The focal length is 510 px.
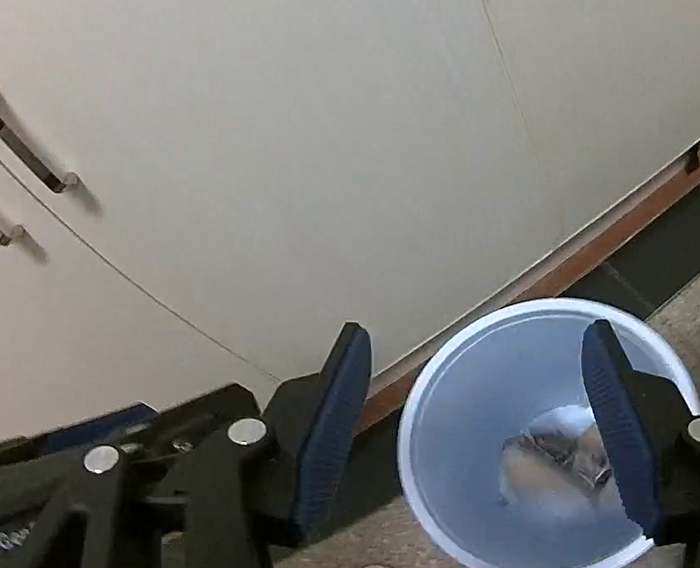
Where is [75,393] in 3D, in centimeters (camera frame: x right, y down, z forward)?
(-31.6, 13.1, 51.2)

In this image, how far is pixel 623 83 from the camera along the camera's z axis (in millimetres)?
476

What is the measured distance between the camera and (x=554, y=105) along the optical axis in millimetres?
467

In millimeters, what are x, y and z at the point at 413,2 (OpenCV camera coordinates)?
(40, -211, 344)

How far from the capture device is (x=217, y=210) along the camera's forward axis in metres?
0.423

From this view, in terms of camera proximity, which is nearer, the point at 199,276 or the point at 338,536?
the point at 199,276

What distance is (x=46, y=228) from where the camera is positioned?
0.372 metres

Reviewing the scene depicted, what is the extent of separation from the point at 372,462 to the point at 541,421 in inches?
9.73

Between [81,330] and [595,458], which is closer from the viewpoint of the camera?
[81,330]

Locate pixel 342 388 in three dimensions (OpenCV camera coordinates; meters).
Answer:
(-0.002, 0.021, 0.105)

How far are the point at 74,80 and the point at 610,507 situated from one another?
67.9cm

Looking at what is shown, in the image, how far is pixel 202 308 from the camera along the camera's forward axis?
49.4cm

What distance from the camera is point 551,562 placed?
0.375 meters

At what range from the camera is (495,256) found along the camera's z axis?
0.607 m

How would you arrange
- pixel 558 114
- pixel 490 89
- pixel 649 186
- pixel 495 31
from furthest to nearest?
1. pixel 649 186
2. pixel 558 114
3. pixel 490 89
4. pixel 495 31

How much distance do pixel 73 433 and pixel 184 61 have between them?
0.253 meters

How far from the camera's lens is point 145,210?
15.63 inches

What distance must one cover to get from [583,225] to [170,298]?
20.48 inches

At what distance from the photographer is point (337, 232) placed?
0.487 metres

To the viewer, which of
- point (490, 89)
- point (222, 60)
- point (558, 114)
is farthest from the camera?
point (558, 114)

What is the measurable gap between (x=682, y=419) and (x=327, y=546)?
701 millimetres

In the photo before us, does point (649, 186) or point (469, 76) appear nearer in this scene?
point (469, 76)

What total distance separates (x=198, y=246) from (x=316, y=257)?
0.389 feet
